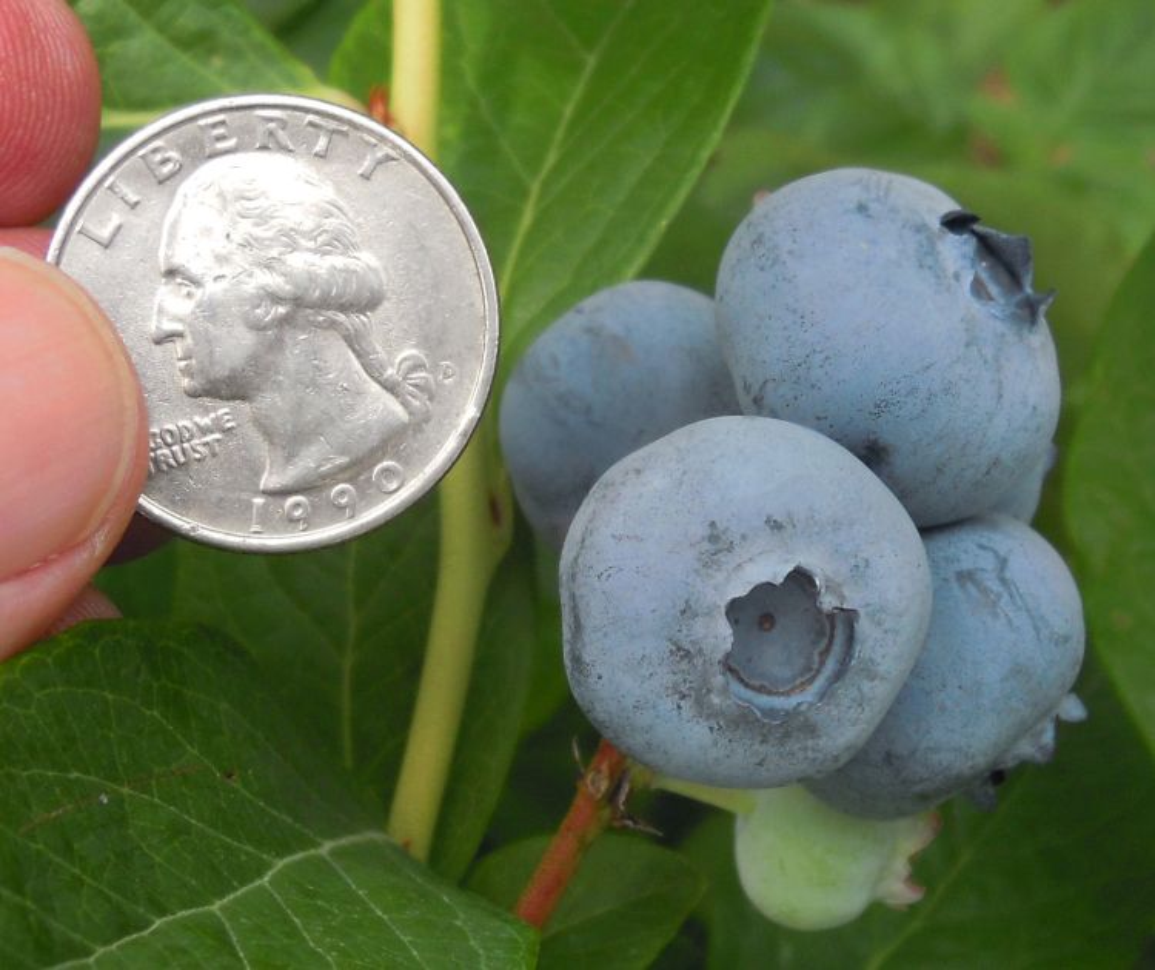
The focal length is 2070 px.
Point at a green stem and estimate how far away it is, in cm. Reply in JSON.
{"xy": [447, 648], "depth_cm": 12.6}
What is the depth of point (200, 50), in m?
0.136
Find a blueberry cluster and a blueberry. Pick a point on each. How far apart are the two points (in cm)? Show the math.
Blueberry cluster: pixel (809, 508), depth ≈ 9.7 cm
Blueberry: pixel (739, 604), depth ≈ 10.4 cm
Offset across the image ≈ 0.6 cm
Depth offset = 10.4 - 9.7 = 0.7 cm
Straight-line distance = √(offset across the image² + depth offset²) = √(0.6² + 0.7²) = 0.9 cm
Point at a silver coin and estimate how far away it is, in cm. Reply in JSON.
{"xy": [287, 314], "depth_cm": 12.1}
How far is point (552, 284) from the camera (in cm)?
13.6
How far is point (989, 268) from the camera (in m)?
0.105
